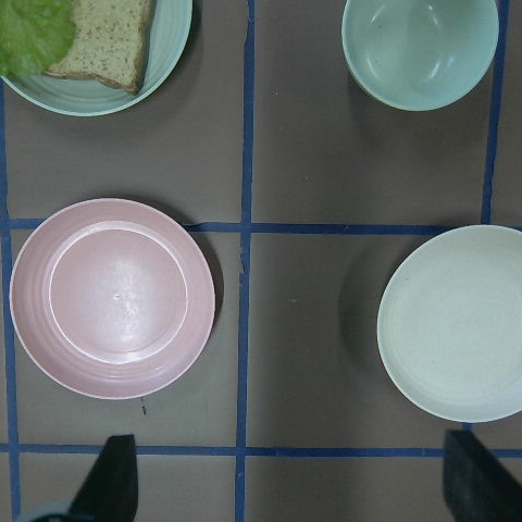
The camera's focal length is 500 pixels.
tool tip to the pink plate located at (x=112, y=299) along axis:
14 inches
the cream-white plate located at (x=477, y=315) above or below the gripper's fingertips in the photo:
Above
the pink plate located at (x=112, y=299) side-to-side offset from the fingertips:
Left 6 inches
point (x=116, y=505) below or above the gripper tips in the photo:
Below
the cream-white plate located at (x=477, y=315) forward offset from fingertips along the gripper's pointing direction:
14 inches
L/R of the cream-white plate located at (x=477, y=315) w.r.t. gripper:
Right
